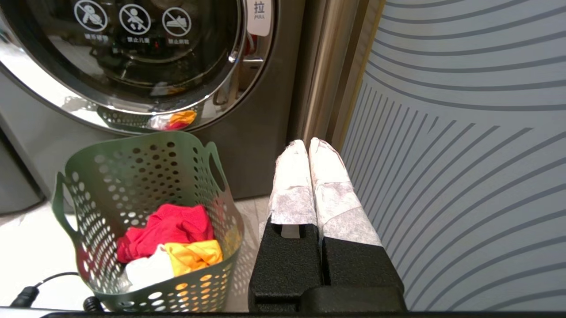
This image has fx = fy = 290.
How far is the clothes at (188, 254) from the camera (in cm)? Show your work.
Actual size ≈ 11.5 cm
Edges: (171, 260), (219, 245)
Size in pixels = sqrt((219 - 171)^2 + (260 - 245)^2) = 50 px
Depth = focal length * actual size / size in pixels = 290 * 11.5 / 50 = 66.7 cm
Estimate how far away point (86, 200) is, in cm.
60.9
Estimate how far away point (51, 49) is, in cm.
53.6
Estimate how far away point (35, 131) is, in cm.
63.7
